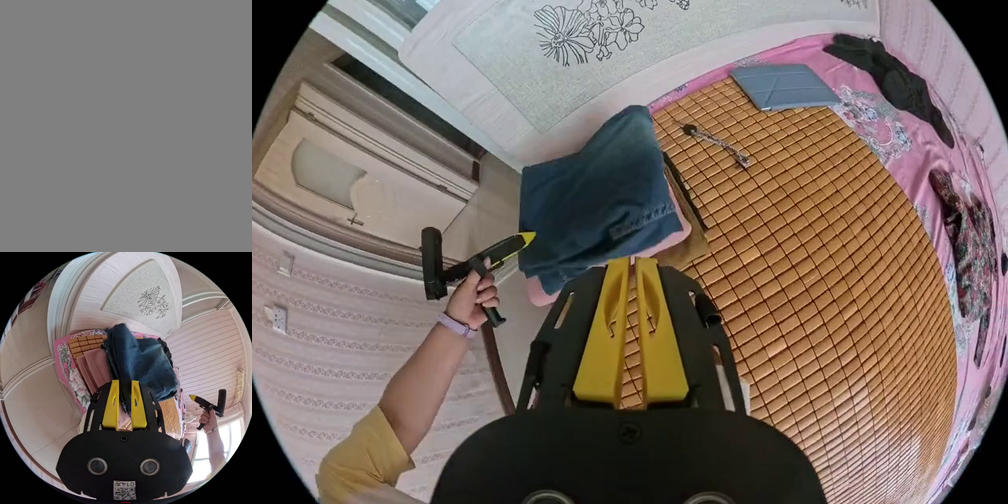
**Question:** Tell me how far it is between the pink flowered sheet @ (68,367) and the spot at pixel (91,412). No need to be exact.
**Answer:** That's roughly 8 inches.

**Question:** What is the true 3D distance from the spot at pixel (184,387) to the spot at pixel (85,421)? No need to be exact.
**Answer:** Straight line: 88 inches.

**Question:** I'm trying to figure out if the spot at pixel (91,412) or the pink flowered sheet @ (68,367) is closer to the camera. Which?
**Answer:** The spot at pixel (91,412), by the look of it.

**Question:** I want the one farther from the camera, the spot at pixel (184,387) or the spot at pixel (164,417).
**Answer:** The spot at pixel (184,387) is deeper.

